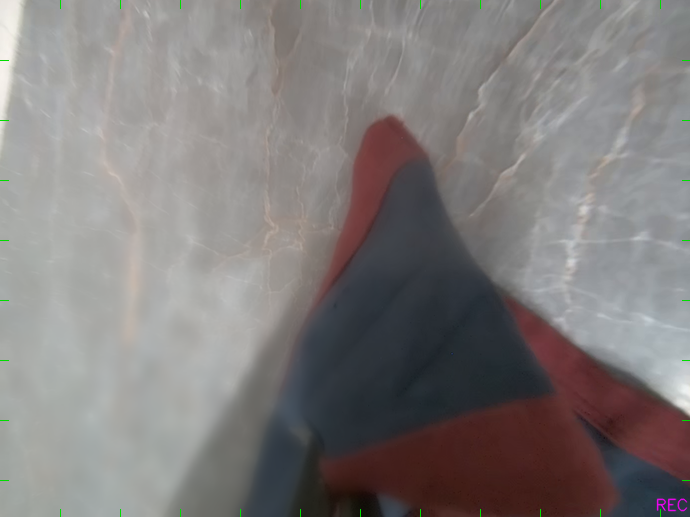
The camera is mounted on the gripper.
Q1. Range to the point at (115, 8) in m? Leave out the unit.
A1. 0.175

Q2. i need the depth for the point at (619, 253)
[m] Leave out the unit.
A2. 0.107

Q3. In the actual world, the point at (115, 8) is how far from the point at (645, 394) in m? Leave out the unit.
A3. 0.282

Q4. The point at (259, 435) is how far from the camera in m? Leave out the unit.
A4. 0.178

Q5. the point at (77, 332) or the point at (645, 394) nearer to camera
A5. point at (645, 394)

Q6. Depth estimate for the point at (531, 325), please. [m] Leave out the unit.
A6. 0.119

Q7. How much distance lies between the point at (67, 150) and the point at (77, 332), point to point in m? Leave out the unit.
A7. 0.116

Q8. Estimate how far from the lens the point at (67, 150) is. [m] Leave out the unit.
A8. 0.207

